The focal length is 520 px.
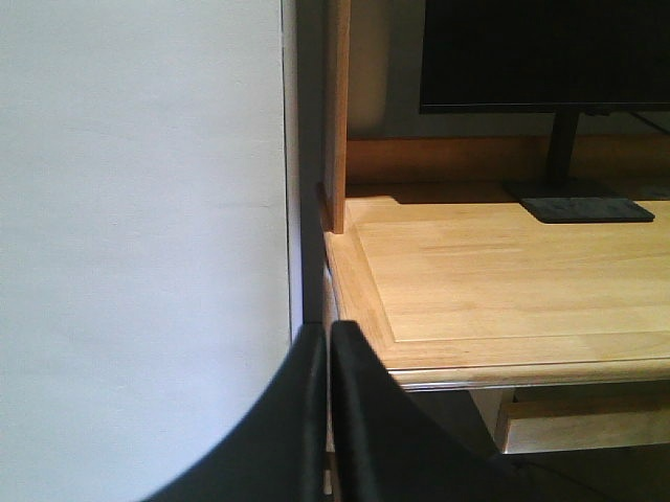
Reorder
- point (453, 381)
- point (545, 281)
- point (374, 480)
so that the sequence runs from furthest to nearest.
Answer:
point (545, 281) > point (453, 381) > point (374, 480)

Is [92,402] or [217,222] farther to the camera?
[92,402]

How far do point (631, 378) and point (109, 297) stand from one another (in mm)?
648

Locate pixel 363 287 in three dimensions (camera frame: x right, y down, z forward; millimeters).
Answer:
(46, 67, 596)

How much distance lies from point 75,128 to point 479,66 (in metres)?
0.528

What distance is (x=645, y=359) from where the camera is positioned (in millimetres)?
479

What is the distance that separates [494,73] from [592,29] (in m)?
0.138

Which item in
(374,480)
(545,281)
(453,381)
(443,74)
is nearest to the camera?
(374,480)

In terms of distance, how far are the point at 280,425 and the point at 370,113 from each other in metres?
0.854

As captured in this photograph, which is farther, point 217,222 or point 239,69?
point 217,222

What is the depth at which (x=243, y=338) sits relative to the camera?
2.602ft

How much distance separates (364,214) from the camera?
807 millimetres

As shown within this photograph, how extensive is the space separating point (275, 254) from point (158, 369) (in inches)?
10.50

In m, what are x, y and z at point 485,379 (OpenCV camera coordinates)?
(0.144, 0.135, 0.466)

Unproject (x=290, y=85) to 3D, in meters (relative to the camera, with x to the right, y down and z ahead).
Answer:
(-0.043, -0.183, 0.663)

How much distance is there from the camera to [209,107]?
653 mm

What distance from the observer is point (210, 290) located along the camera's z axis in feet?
2.481

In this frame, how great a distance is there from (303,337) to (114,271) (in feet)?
2.270

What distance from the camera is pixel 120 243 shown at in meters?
0.717

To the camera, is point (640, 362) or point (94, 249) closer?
point (640, 362)

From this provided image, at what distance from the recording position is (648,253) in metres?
0.675

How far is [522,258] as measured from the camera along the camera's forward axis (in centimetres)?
66.1

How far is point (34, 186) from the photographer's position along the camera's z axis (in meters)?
0.676
